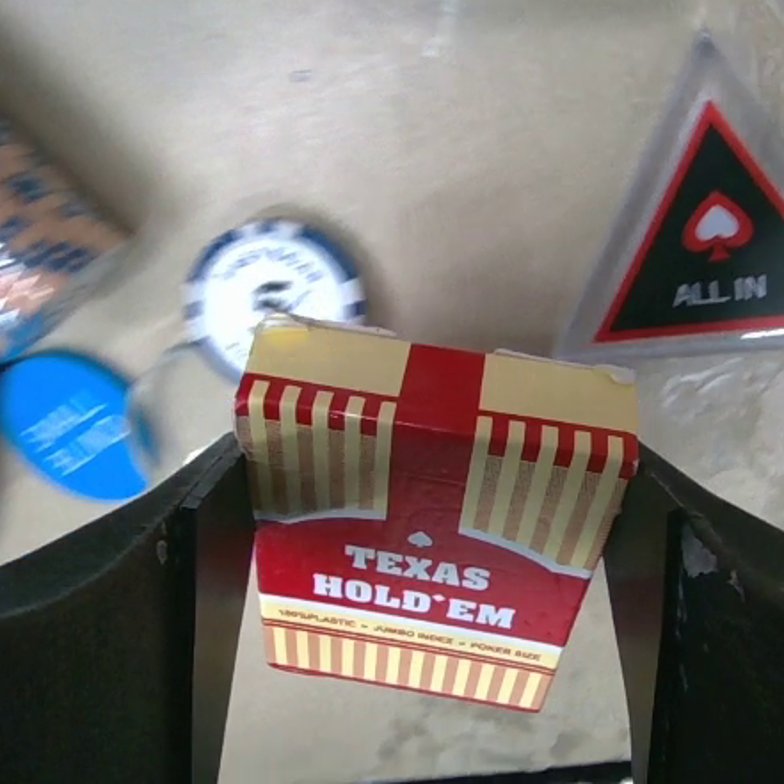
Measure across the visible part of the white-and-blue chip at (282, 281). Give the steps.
Real size: about 4.1 cm
Edges: (186, 324), (344, 254)
Apparent size = sqrt((344 - 186)^2 + (324 - 254)^2) = 173 px
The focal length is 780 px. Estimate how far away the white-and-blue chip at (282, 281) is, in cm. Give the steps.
Depth = focal length * real size / apparent size = 780 * 4.1 / 173 = 18.5 cm
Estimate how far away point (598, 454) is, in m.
0.12
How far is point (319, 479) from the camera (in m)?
0.13
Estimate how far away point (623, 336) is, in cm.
16.3
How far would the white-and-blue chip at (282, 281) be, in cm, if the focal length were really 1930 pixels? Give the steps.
Depth = focal length * real size / apparent size = 1930 * 4.1 / 173 = 45.7 cm
